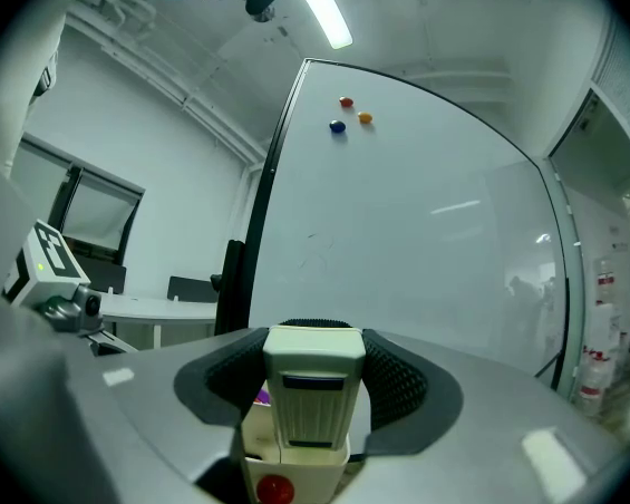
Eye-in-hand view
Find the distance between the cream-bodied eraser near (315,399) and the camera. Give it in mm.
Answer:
Estimated at 75 mm.
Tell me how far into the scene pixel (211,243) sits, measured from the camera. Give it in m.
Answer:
Close to 1.930 m.
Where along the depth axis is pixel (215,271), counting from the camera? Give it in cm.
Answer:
Roughly 199.9 cm.
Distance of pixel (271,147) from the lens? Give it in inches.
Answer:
About 9.9 in from the camera.
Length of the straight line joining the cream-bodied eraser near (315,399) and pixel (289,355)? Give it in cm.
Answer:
Just about 3.3 cm.
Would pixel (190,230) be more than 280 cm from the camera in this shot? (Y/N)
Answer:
N
